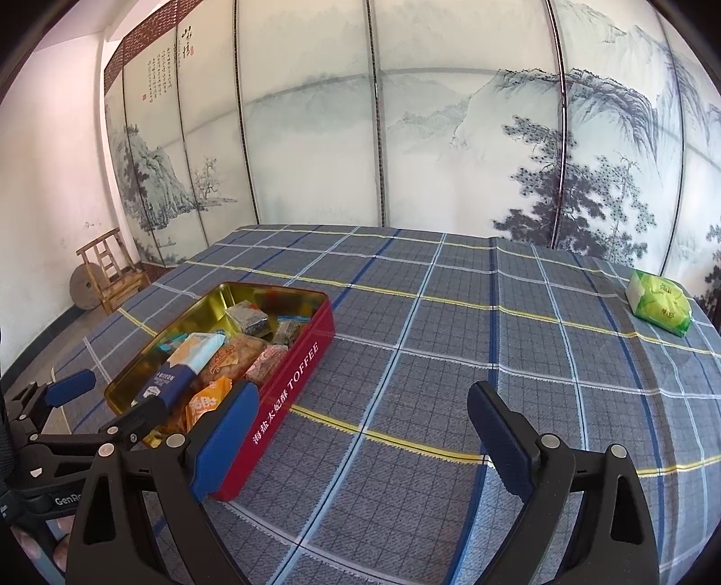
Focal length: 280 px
camera-to-surface at 326,178 distance: 788 mm
sensor-to-surface at 184,291 distance: 456 mm
the surface at 247,174 depth estimate: 881 mm
depth reading for the surface at 335,418: 232 mm
the surface at 476,287 distance from viewpoint: 398 mm
